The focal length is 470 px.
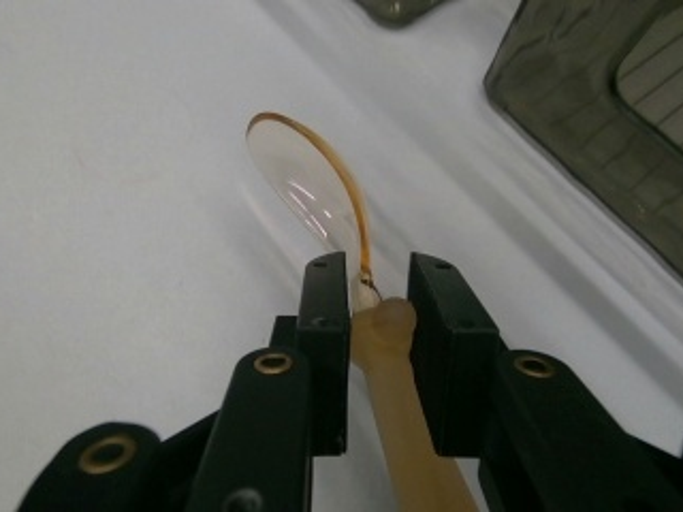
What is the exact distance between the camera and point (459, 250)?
0.139 meters

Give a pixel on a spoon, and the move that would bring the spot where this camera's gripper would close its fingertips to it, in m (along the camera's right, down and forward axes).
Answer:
(331,214), offset (-0.009, -0.019, 0.023)

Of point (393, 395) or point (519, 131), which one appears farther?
point (519, 131)

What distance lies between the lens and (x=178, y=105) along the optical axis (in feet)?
0.509

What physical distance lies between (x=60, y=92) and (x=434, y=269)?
0.142 m

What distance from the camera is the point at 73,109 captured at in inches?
6.00

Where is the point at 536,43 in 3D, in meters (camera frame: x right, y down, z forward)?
(0.056, -0.061, 0.133)

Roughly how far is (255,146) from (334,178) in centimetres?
2.8

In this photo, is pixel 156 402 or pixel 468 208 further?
pixel 468 208

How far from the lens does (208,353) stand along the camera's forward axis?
12.3 cm

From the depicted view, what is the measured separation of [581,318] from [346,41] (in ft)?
0.403

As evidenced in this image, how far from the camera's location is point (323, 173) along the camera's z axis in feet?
0.482

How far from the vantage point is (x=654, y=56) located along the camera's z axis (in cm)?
17.3

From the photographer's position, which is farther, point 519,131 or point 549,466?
point 519,131

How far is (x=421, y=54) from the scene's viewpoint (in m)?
0.169

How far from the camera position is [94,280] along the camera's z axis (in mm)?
129

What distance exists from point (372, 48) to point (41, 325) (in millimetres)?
140

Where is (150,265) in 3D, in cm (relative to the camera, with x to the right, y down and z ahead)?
(-5.5, 0.3, 13.2)
